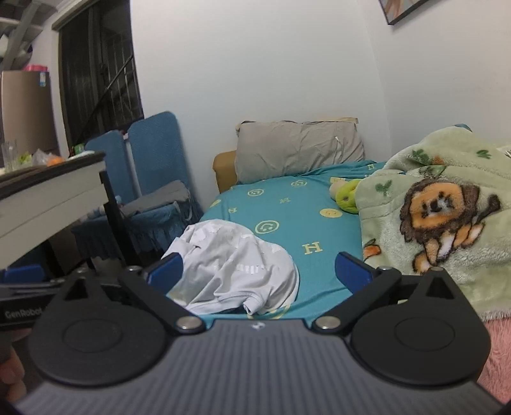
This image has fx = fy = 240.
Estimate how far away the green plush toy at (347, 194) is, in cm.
76.0
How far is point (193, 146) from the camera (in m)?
1.41
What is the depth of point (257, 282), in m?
0.39
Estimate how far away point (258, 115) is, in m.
1.32
